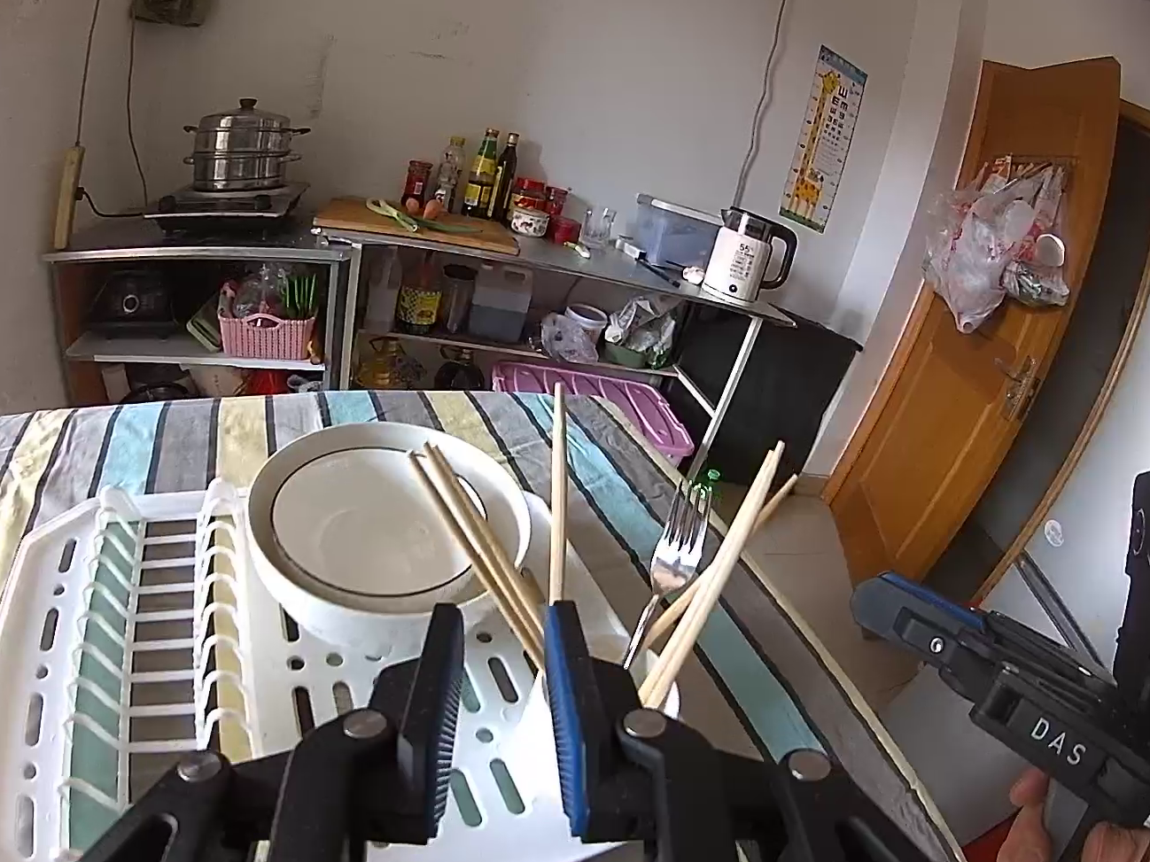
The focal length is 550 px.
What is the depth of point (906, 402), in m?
1.523
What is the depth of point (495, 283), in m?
1.414
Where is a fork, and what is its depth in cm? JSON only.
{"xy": [678, 550], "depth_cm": 25.4}
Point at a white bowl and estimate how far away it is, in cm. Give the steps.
Location: (353, 550)
Opposite edges: (252, 539), (529, 539)
Size in the image = 529 - 252 = 277 px
Physical size ≈ 14.2 cm
Depth = focal length × physical size / size in the image = 550 × 14.2 / 277 = 28.2 cm
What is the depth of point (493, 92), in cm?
121.3
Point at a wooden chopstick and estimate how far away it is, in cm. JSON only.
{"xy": [658, 682], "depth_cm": 23.5}
